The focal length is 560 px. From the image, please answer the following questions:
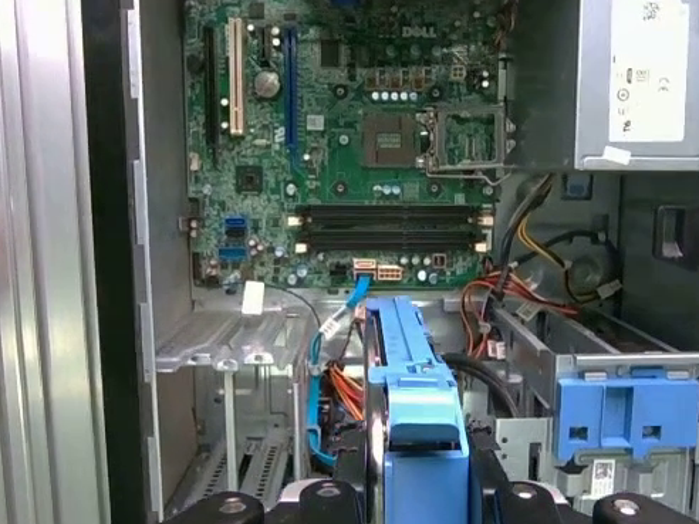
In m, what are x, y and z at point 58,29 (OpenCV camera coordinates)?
(-0.230, -0.185, 0.448)

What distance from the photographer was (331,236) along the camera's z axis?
447mm

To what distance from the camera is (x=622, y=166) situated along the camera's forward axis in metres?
0.302

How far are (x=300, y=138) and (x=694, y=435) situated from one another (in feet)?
1.086

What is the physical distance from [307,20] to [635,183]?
11.32 inches

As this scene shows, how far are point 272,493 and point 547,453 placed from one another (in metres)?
0.192

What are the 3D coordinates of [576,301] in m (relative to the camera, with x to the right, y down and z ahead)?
(0.184, 0.032, 0.449)

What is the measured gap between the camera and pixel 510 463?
1.063ft

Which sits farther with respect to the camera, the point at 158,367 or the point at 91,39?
the point at 158,367

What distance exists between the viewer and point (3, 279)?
1.566 feet

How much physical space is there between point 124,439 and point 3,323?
9.60 inches

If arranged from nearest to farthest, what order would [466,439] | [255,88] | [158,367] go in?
[466,439]
[158,367]
[255,88]

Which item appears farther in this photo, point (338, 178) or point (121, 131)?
point (338, 178)

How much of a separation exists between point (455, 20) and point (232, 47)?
0.560ft

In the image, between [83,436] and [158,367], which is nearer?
[158,367]

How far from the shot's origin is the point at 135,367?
1.000 feet

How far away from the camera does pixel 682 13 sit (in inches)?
11.39

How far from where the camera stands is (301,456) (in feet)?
1.172

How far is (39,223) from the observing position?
1.546 ft

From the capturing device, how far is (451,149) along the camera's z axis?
1.439 ft

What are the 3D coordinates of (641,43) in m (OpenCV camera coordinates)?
(0.159, -0.119, 0.292)

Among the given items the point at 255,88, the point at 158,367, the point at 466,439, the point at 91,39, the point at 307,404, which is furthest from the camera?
the point at 255,88

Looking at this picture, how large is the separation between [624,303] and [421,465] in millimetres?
372
